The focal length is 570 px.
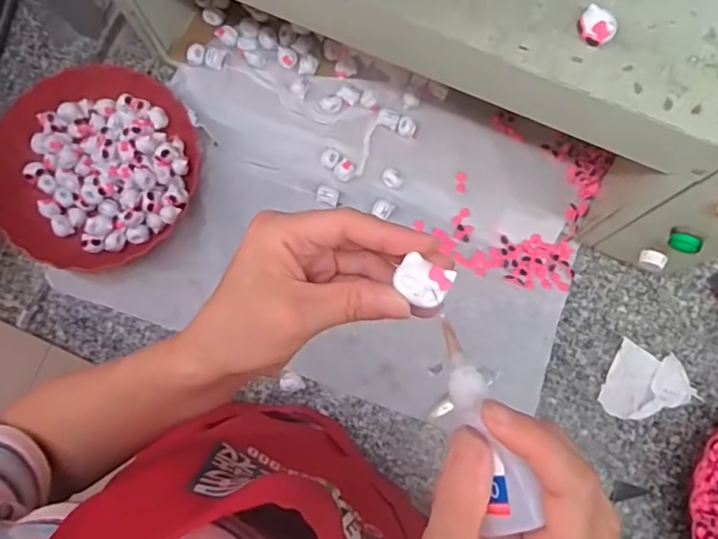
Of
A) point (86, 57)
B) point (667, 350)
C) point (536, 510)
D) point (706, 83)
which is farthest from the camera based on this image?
point (86, 57)

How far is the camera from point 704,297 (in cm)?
67.3

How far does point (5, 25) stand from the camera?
2.448 feet

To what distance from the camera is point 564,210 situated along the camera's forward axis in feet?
2.21

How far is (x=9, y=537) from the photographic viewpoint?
0.777 ft

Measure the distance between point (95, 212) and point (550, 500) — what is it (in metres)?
0.65

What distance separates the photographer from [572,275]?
0.68m

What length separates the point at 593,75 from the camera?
41.0cm

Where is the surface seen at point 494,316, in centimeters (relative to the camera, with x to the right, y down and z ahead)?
(15.8, 5.5, 67.0)

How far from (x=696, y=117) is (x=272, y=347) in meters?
0.34

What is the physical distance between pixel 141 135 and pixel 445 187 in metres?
0.37

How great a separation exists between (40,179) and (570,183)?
640 millimetres

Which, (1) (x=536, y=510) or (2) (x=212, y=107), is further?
(2) (x=212, y=107)

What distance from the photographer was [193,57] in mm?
704

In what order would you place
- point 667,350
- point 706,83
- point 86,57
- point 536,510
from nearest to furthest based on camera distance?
point 536,510 → point 706,83 → point 667,350 → point 86,57

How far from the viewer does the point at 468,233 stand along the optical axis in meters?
0.69

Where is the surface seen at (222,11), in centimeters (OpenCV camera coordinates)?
(-17.3, -32.7, 72.6)

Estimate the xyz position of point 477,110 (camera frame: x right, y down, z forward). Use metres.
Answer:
(0.145, -0.194, 0.698)

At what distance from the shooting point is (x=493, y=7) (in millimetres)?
420

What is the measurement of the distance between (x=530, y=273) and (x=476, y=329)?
0.306 ft

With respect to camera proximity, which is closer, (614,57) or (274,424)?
(614,57)

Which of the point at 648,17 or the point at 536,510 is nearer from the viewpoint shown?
the point at 536,510

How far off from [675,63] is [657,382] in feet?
1.24
